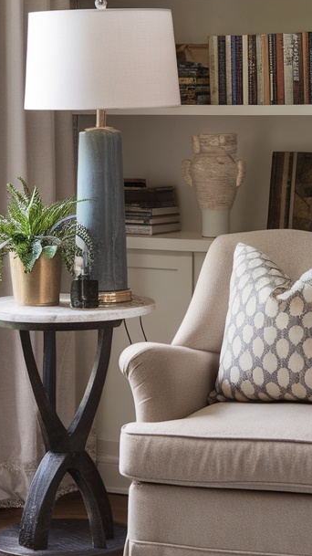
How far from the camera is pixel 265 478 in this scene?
9.02 ft

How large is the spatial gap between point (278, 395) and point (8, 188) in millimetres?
1020

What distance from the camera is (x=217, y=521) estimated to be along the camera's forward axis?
9.25 ft

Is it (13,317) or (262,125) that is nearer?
(13,317)

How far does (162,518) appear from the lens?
9.40 ft

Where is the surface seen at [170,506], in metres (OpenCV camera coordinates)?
(0.03, 0.53, 2.85)

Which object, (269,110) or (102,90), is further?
(269,110)

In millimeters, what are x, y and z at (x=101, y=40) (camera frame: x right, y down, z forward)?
(-145, -634, 3127)

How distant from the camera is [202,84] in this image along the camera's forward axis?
3925 millimetres

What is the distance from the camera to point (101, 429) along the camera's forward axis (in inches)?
162

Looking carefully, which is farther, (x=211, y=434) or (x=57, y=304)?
(x=57, y=304)

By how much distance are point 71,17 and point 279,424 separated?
120 cm

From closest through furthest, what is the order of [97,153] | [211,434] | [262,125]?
[211,434], [97,153], [262,125]

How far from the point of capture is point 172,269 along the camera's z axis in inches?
154

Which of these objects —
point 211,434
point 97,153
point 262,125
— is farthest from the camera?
point 262,125

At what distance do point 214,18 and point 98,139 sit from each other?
0.97 m

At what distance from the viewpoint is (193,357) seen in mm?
3170

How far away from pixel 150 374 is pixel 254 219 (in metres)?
1.20

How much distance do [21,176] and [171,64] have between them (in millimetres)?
687

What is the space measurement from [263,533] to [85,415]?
0.78 m

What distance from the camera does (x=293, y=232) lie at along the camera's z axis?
341 cm

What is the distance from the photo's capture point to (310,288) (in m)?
3.00

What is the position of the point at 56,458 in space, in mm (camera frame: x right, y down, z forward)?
(-281, 504, 3385)
